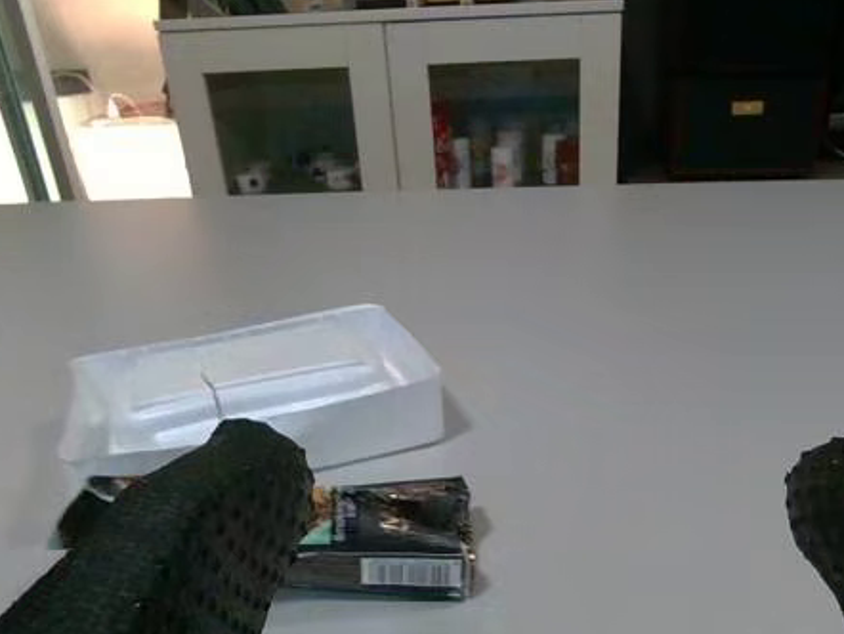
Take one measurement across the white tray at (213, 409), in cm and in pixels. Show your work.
Physical span ≈ 14.5 cm
Endpoints: (62, 438), (438, 368)
Apparent span = √((438 − 62)² + (438 − 368)²) = 382 px
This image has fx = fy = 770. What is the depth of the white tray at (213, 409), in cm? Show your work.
Depth = focal length × physical span ÷ apparent span = 770 × 14.5 ÷ 382 = 29.2 cm
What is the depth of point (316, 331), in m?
0.366
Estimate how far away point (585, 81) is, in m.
1.068
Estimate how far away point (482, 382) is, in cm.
35.8
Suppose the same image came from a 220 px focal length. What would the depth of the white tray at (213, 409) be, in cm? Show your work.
Depth = focal length × physical span ÷ apparent span = 220 × 14.5 ÷ 382 = 8.4 cm
